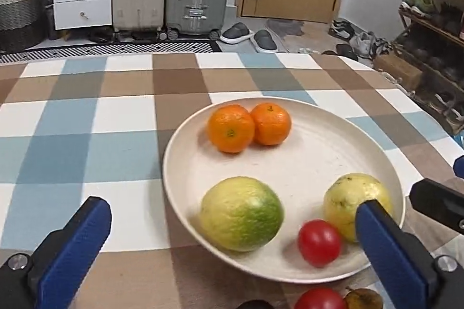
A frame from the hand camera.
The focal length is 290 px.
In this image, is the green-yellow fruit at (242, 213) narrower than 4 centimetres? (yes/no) No.
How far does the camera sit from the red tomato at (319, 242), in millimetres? 204 millimetres.
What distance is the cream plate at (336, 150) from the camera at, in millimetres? Around 336 millimetres.
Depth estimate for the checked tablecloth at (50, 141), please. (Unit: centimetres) Somewhere near 29.5 centimetres.
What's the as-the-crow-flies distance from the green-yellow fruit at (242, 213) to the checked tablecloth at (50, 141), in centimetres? I'd say 24.4 centimetres.
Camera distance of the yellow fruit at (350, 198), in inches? The camera is 8.5 inches from the yellow fruit at (350, 198).
